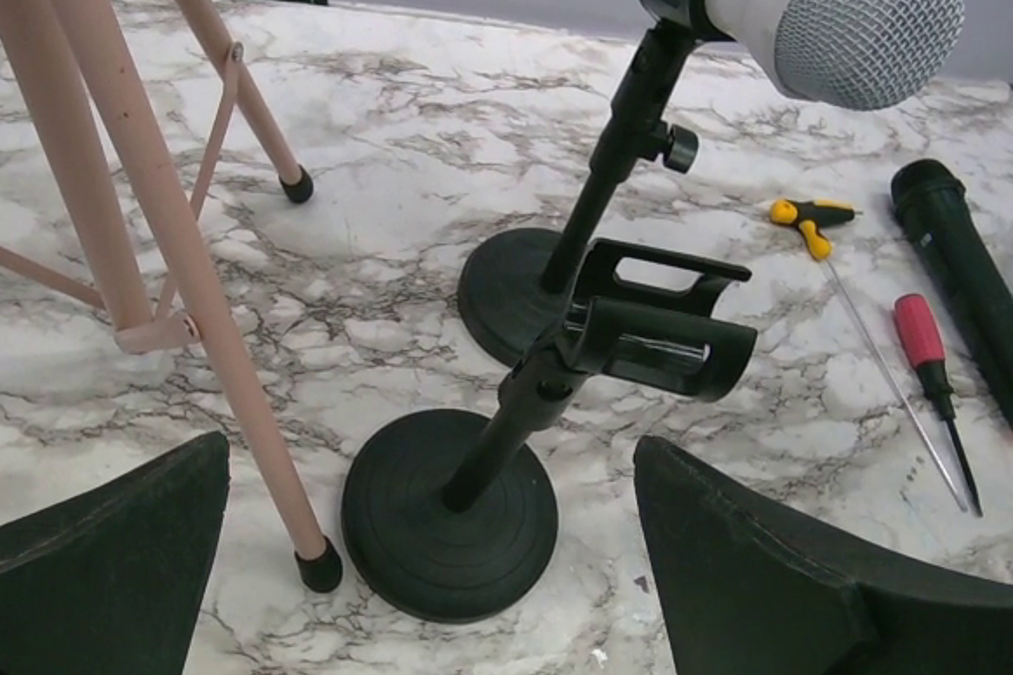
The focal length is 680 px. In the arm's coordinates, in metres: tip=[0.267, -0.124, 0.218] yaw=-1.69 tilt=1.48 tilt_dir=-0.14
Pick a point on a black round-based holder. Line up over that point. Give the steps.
Black round-based holder: pixel (449, 503)
Where the gripper would land: (359, 651)
Error right in the image ≈ 0.037 m
Error up in the image ≈ 0.065 m
Image right, in the arm's axes = (cos(yaw), sin(yaw)) = (cos(-1.69), sin(-1.69)) = (-0.119, -0.993)
Image up, in the arm's axes = (-sin(yaw), cos(yaw)) = (0.993, -0.119)
Move = error right × image right + error up × image up = 0.037 × (-0.119, -0.993) + 0.065 × (0.993, -0.119) = (0.060, -0.044) m
Goal = tip + move = (0.267, -0.124) + (0.060, -0.044) = (0.327, -0.168) m
Length of the move = √(0.060² + (-0.044)²) = 0.074 m
Lined up already (within 0.02 m)? 0.074 ≥ 0.02, so no
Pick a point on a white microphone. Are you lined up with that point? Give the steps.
White microphone: pixel (848, 21)
Where the gripper would land: (359, 651)
Error right in the image ≈ 0.107 m
Error up in the image ≈ 0.119 m
Image right, in the arm's axes = (cos(yaw), sin(yaw)) = (cos(-1.69), sin(-1.69)) = (-0.119, -0.993)
Image up, in the arm's axes = (-sin(yaw), cos(yaw)) = (0.993, -0.119)
Move = error right × image right + error up × image up = 0.107 × (-0.119, -0.993) + 0.119 × (0.993, -0.119) = (0.105, -0.120) m
Goal = tip + move = (0.267, -0.124) + (0.105, -0.120) = (0.372, -0.244) m
Length of the move = √(0.105² + (-0.120)²) = 0.159 m
Lined up (within 0.02 m)? 0.159 ≥ 0.02, so no
